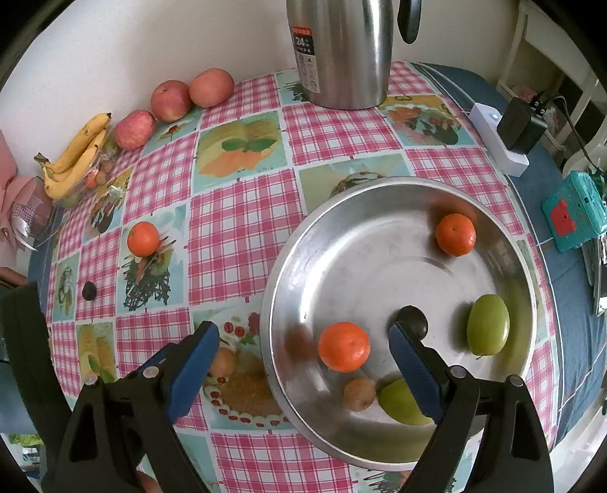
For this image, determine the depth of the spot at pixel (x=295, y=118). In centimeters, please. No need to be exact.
26cm
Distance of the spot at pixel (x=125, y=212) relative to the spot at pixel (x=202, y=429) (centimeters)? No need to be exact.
29cm
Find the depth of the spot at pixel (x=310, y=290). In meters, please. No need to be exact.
0.19m
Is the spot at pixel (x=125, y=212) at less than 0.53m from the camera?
yep
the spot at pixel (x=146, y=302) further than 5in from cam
yep
